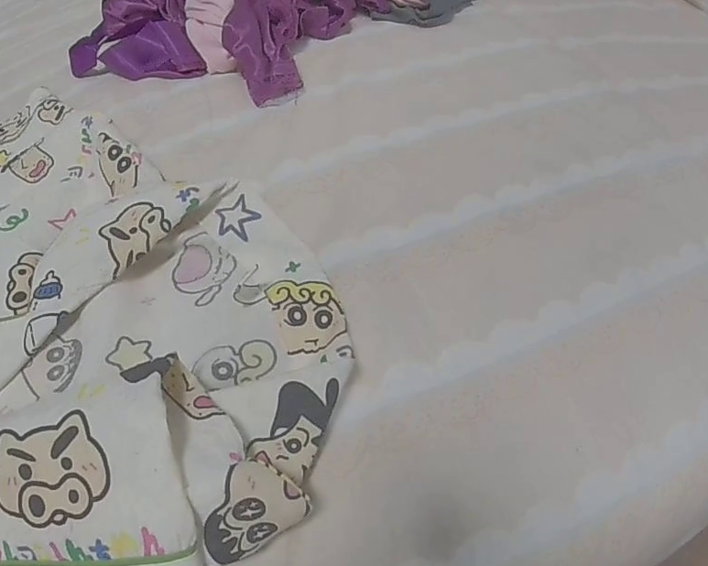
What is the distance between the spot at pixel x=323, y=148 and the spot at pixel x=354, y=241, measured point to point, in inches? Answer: ~3.3 in
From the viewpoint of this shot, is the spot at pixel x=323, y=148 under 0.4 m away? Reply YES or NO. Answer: YES
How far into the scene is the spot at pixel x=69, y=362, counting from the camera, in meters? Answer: ~0.206 m
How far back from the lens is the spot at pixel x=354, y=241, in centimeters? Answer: ~26.4 cm
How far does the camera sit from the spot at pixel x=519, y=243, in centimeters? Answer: ~27.3 cm
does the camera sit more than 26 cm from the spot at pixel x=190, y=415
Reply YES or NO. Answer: NO
